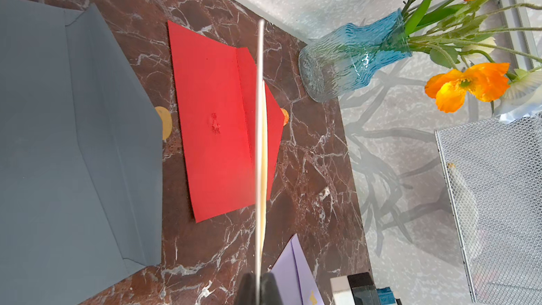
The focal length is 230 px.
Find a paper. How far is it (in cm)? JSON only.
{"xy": [213, 67], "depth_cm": 31.4}
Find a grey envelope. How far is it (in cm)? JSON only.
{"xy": [45, 122], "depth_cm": 17.5}
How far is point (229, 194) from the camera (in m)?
0.30
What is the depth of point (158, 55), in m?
0.26
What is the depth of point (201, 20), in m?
0.32
